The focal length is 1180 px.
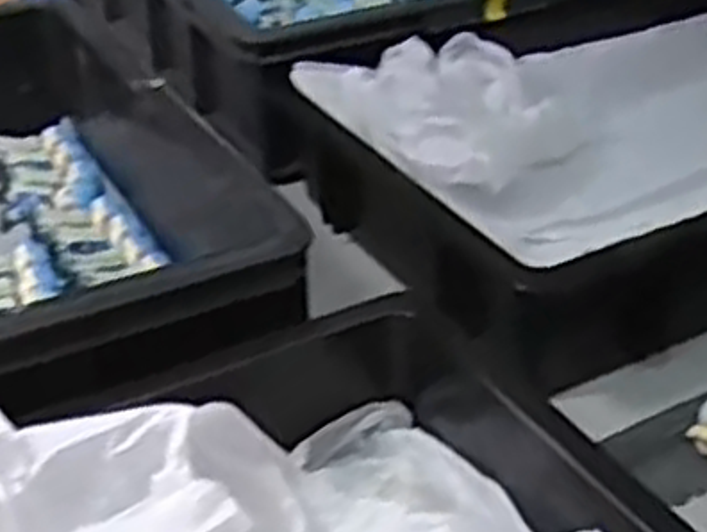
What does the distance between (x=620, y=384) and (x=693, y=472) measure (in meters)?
0.07

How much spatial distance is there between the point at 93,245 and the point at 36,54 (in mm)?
175

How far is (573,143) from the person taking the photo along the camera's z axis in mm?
805

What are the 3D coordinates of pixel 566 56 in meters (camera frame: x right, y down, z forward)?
(0.156, -0.153, 0.850)

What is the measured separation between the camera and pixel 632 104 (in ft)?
2.77

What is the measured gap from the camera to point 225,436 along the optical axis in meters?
0.50

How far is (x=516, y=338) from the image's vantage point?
0.63 meters

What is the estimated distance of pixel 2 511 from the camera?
1.475 feet

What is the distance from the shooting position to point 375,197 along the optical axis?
2.398ft

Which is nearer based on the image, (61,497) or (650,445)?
(61,497)

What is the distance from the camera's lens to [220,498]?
0.47 m

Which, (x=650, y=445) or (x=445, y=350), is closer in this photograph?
(x=445, y=350)

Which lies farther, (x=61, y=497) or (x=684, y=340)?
(x=684, y=340)

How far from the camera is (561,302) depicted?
0.63m

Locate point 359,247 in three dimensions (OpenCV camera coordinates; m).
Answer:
(0.004, -0.012, 0.772)

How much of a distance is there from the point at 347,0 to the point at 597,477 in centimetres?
60.1

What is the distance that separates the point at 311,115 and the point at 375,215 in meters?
0.08

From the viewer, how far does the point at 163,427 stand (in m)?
0.48

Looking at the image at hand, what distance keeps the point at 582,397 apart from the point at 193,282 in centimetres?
22.2

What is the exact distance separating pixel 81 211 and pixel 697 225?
1.283ft

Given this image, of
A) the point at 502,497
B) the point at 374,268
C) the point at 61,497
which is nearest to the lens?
the point at 61,497

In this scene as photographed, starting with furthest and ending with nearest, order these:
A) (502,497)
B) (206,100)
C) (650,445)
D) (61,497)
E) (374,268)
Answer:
(206,100) > (374,268) > (650,445) > (502,497) > (61,497)

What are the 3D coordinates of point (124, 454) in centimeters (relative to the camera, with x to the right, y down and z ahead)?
(-9.0, 7.4, 47.5)
